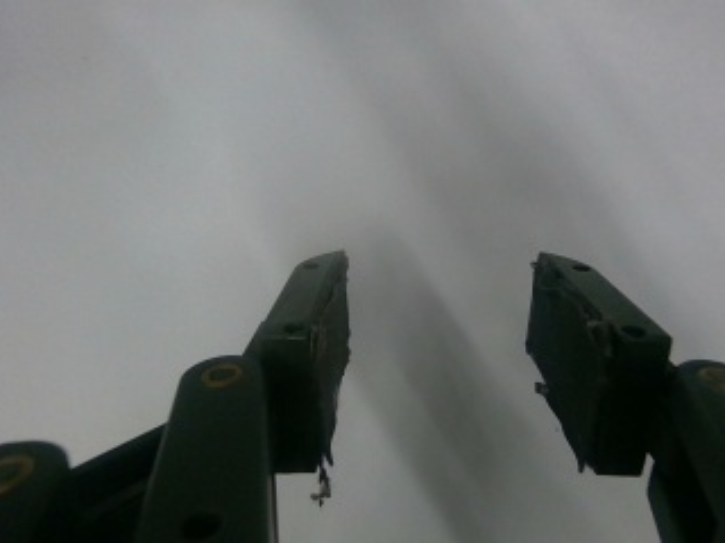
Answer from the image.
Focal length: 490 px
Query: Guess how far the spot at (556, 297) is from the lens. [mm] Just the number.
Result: 90
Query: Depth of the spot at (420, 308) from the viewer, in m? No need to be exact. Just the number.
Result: 0.15
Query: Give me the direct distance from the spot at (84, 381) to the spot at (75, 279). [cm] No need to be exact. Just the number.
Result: 3
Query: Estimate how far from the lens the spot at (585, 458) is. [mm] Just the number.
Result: 77
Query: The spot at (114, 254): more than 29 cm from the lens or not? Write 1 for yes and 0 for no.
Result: 0
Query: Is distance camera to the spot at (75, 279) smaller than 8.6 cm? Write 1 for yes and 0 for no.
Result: 0
